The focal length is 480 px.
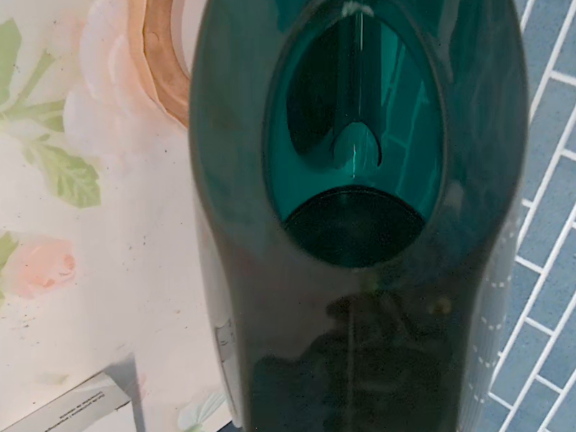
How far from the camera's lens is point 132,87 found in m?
0.36

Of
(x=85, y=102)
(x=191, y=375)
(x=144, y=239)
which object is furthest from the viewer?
(x=191, y=375)

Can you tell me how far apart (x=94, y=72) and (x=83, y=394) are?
0.804 feet

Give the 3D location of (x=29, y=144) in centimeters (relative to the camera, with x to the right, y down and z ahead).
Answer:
(-15.7, -3.9, 32.0)

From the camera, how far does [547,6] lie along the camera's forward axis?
1.593 feet

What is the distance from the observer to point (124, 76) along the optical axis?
0.35 metres

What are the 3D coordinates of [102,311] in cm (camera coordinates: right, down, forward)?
(-15.2, 7.7, 41.0)

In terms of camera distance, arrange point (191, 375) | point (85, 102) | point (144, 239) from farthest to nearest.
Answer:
point (191, 375)
point (144, 239)
point (85, 102)

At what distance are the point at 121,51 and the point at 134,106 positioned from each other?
0.116 ft

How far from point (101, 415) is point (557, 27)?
21.34 inches

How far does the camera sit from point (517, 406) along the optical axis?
1.984 ft

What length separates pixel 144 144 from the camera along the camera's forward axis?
0.38m

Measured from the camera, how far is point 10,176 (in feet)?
1.04

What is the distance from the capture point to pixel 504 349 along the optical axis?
0.60 metres

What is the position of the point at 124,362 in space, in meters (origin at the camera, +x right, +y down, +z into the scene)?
(-0.150, 0.129, 0.450)

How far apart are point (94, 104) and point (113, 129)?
0.069 feet

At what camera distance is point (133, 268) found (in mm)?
417

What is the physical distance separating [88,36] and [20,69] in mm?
45

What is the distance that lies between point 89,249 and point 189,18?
0.562ft

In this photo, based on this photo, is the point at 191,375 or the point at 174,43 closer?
the point at 174,43

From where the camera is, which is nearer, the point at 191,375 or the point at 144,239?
the point at 144,239

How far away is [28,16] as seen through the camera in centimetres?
29.5
